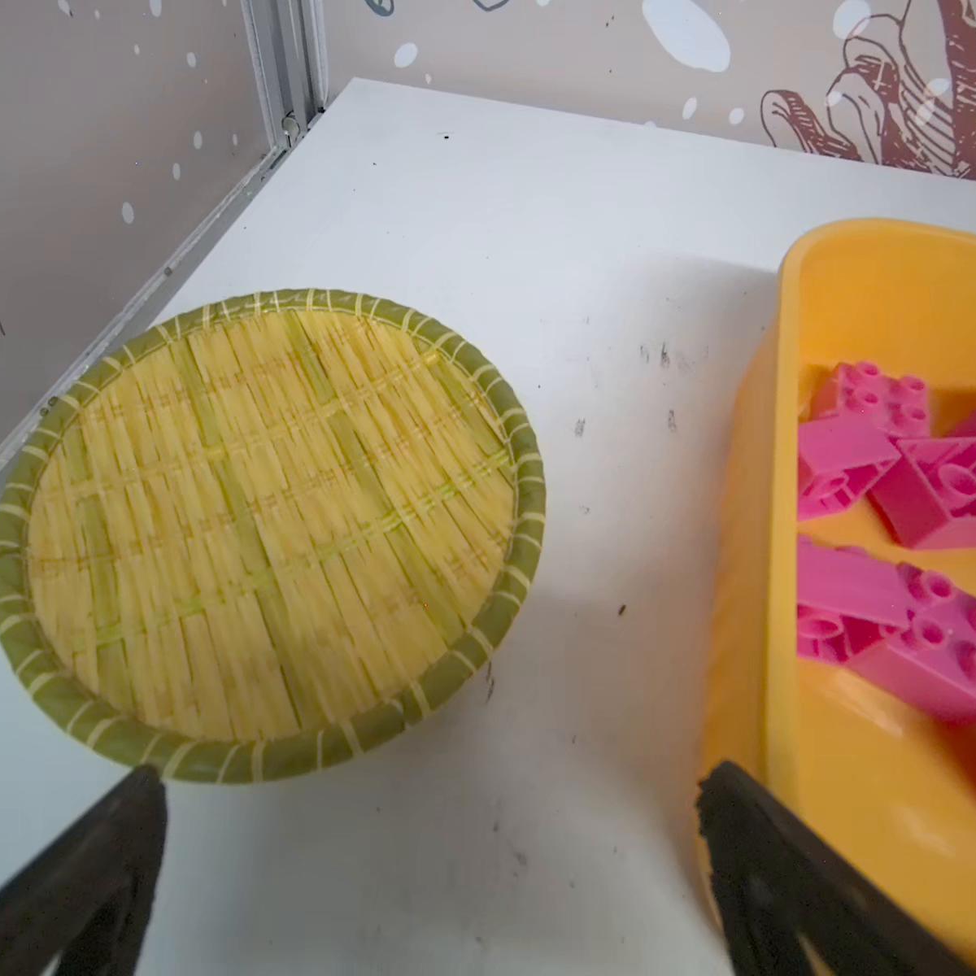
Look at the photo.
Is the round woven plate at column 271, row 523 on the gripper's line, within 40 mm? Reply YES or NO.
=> NO
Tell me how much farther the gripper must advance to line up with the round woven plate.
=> 104 mm
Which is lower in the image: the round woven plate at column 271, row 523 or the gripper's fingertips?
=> the gripper's fingertips
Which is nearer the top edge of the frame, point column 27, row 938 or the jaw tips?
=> the jaw tips
